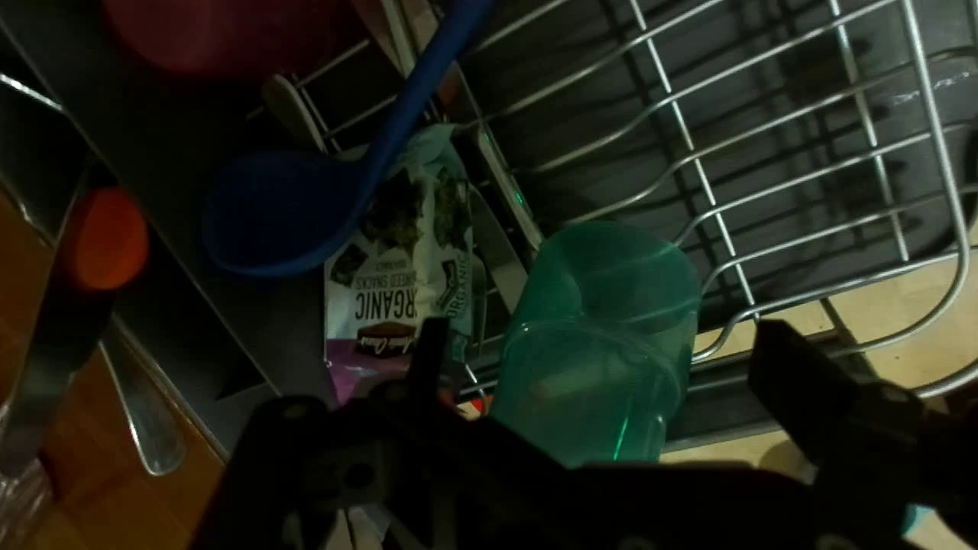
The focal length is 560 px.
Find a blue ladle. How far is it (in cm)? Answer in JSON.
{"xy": [286, 205], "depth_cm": 28.1}
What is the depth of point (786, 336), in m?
0.14
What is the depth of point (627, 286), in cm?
25.0
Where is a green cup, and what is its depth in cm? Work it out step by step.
Pixel: (602, 327)
Edge pixels: (515, 313), (687, 381)
Apparent span = √((687 - 515)² + (381 - 313)²) = 185 px
Actual span ≈ 7.9 cm
Distance = focal length × actual span / apparent span = 560 × 7.9 / 185 = 23.9 cm
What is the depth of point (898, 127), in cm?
26.6
